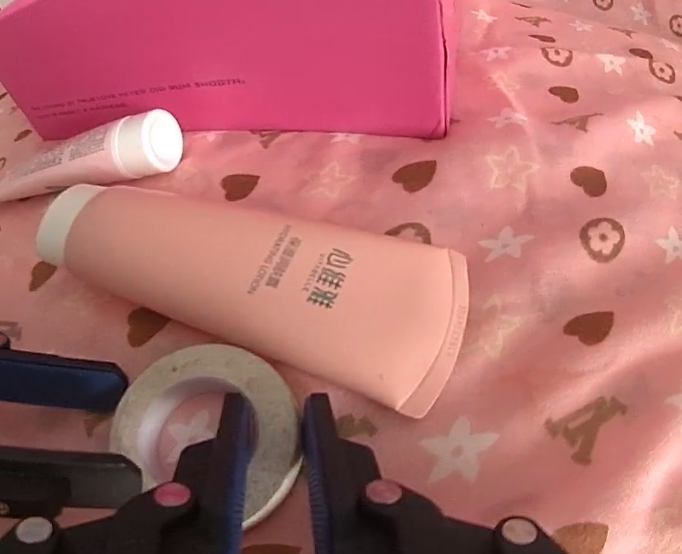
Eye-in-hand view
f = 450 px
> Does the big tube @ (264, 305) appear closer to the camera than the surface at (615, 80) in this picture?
yes
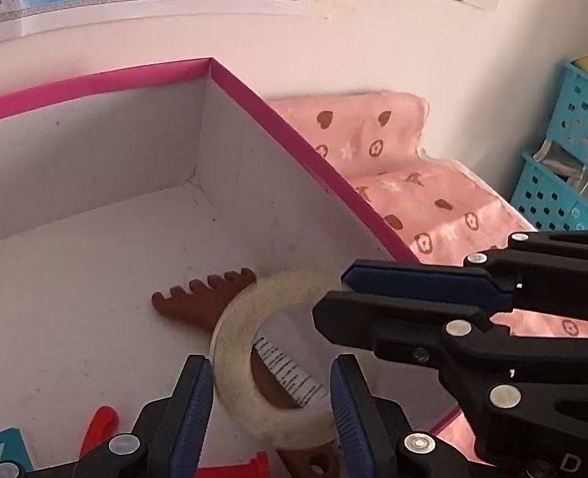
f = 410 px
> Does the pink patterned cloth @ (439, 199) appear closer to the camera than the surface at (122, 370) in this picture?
no
